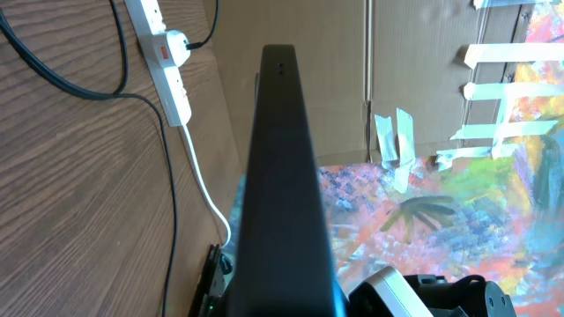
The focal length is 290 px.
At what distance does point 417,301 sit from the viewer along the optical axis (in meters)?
0.173

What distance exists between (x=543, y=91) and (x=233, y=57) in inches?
37.43

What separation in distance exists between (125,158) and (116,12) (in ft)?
0.636

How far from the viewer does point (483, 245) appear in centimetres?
119.3

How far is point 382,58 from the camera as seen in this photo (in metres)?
0.828

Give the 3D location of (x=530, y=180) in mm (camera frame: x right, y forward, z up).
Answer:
(912, 1041, -78)

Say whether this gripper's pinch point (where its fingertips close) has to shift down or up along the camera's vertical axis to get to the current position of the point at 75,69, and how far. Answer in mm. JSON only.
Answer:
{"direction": "up", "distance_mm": 128}

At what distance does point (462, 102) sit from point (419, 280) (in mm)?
784

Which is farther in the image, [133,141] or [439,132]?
[439,132]

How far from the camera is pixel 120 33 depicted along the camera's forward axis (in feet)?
1.244

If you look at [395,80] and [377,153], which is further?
[377,153]

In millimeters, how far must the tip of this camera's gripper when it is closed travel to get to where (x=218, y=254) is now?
569

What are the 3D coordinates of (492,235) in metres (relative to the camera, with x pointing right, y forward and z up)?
(0.863, 1.168, -0.316)

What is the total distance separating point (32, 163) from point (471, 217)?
1.324 metres

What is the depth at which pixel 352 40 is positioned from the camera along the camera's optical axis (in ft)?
2.637

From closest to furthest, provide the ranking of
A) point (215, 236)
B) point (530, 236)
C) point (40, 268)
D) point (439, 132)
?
1. point (40, 268)
2. point (215, 236)
3. point (439, 132)
4. point (530, 236)

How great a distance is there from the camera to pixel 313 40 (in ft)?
2.641

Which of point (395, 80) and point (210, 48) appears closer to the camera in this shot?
point (210, 48)

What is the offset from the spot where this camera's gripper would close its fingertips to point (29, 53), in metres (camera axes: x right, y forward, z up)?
(-0.200, 0.130, 0.118)

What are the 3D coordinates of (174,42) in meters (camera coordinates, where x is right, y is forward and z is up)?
(-0.160, 0.424, 0.173)

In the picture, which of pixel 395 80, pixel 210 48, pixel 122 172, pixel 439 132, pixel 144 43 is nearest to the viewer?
pixel 122 172

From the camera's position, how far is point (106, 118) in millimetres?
337

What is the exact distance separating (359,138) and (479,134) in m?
0.406

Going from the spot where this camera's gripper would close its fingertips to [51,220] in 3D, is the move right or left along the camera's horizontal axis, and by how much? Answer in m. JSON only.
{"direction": "left", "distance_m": 0.205}

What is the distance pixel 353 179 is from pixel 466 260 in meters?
0.686

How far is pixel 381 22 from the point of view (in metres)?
0.782

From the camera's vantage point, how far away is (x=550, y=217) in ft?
3.675
